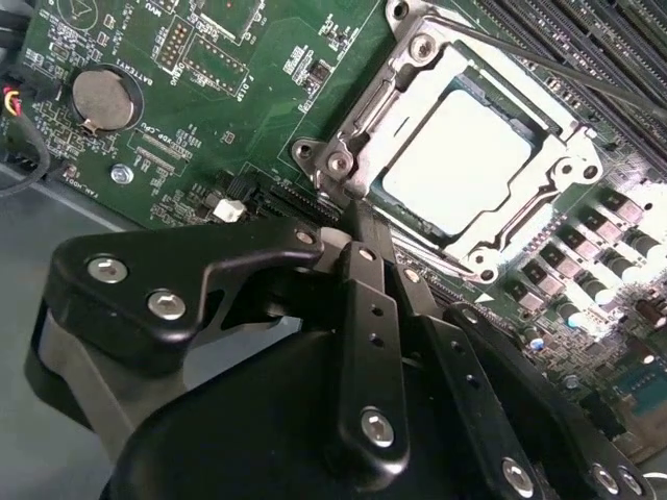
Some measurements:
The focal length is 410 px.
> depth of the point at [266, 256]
Somewhere near 9.8 centimeters.
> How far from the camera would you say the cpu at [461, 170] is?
Maybe 15.0 centimeters.
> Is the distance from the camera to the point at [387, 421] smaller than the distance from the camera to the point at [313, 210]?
Yes.
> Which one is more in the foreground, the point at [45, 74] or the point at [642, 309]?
The point at [45, 74] is nearer the lens.
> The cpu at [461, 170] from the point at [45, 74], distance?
Straight line: 15.0 centimeters.
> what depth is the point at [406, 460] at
Depth: 6.1 centimeters.
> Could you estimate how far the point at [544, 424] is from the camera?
The camera is 8.9 centimeters from the point at [544, 424].
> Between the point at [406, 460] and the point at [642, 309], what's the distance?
That's roughly 18.3 centimeters.
